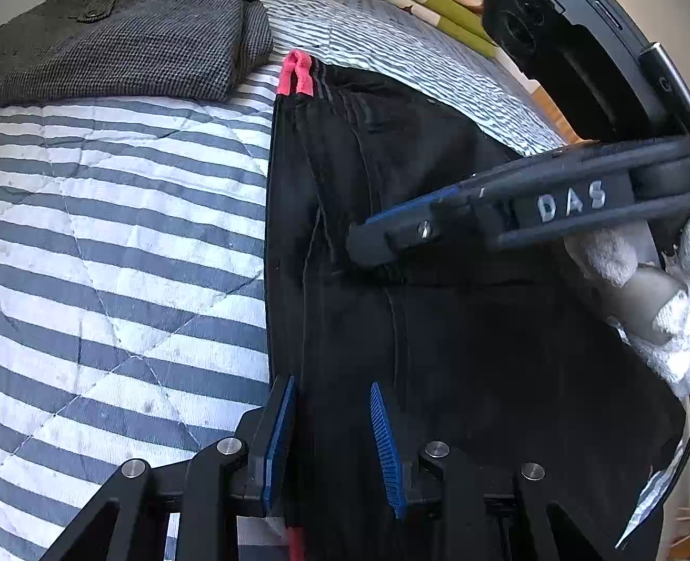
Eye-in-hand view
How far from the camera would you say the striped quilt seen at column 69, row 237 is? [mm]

108

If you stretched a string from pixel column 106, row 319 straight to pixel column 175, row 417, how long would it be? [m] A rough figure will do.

0.05

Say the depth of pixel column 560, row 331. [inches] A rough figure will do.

8

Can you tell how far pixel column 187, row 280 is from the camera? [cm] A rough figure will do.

12

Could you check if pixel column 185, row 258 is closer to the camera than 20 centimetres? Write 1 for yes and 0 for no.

1

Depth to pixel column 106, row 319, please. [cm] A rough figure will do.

10

